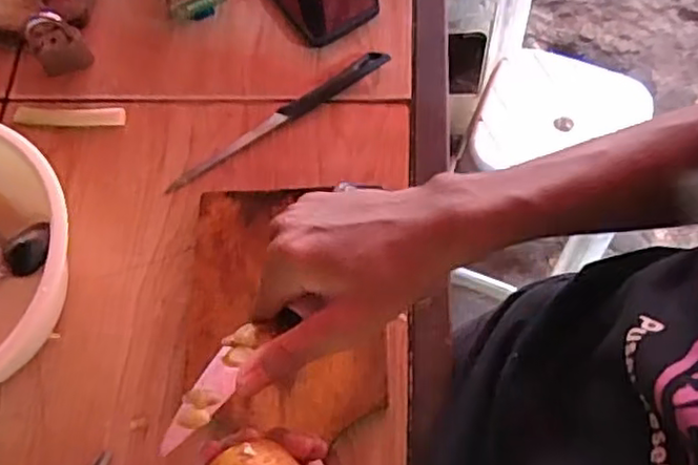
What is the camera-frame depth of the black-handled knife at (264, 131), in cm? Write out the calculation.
Edges: (167, 192), (386, 54)
Actual span across the line of sight ≈ 24.3 cm
Apparent span = √((386 - 167)² + (192 - 54)²) = 259 px
Focal length ≈ 680 px
Distance = focal length × actual span / apparent span = 680 × 24.3 / 259 = 63.8 cm
